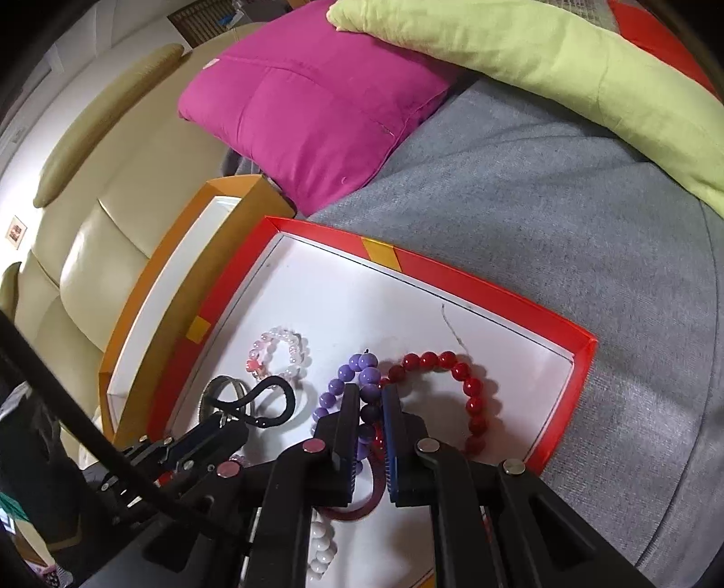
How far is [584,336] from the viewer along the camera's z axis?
85mm

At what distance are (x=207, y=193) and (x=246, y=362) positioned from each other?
300mm

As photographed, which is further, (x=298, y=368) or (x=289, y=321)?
(x=289, y=321)

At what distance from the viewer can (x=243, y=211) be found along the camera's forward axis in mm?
228

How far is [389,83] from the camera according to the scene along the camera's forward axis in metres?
0.21

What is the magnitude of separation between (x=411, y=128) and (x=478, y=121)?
74 millimetres

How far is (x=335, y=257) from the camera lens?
20.3 centimetres

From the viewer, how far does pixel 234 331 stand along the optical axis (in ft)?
0.74

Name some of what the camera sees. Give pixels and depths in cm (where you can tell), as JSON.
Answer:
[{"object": "purple bracelet", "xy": [337, 386]}, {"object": "magenta pillow", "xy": [307, 99], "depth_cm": 21.3}, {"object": "orange box", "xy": [226, 190], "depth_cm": 30.8}, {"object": "red bracelet", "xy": [470, 385]}, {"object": "red tray", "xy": [452, 271], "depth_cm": 12.5}]

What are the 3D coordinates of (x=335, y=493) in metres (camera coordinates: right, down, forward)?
(-0.008, 0.044, 0.061)

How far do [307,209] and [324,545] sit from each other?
274 mm

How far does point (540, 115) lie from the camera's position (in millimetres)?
183

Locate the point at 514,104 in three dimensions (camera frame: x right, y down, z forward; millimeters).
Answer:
(155, -224, 195)

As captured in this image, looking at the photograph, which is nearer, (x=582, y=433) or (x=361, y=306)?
(x=582, y=433)

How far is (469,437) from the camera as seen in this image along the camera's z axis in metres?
0.11

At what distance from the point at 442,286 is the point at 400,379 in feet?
0.18

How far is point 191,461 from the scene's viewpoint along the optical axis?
12.1 cm

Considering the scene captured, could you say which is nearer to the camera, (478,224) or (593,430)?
(593,430)
